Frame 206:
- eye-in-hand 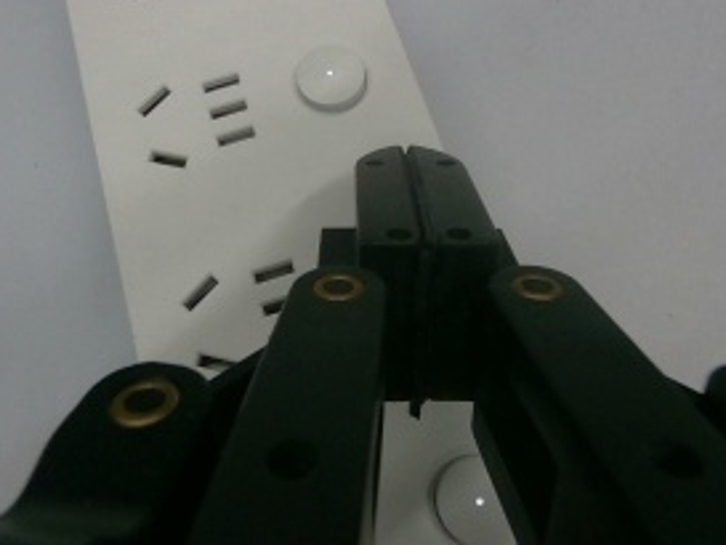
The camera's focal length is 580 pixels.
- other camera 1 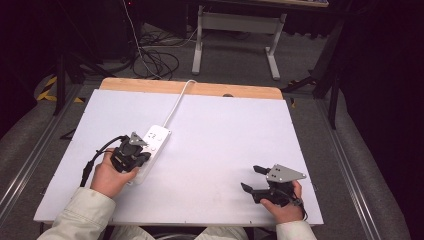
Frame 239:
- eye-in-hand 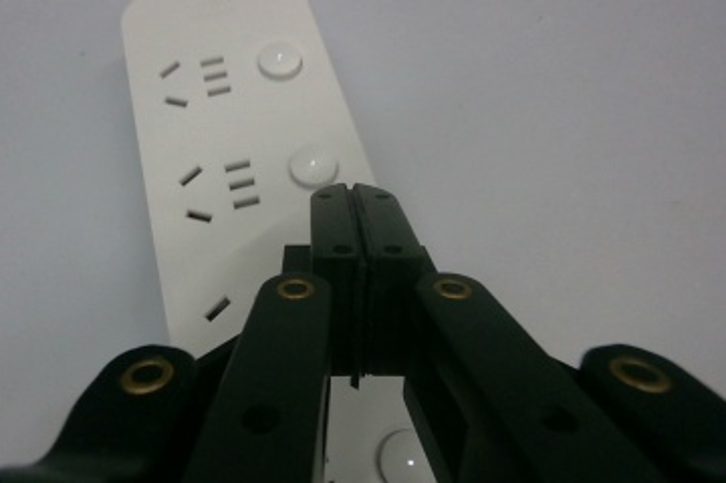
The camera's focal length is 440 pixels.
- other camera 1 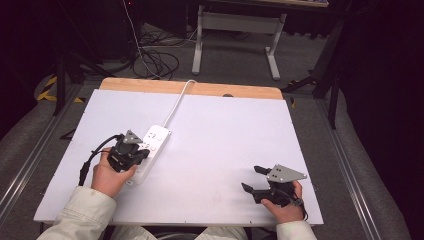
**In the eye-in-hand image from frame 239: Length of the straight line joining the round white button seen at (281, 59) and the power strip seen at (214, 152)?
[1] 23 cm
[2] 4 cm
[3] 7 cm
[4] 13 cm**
[2]

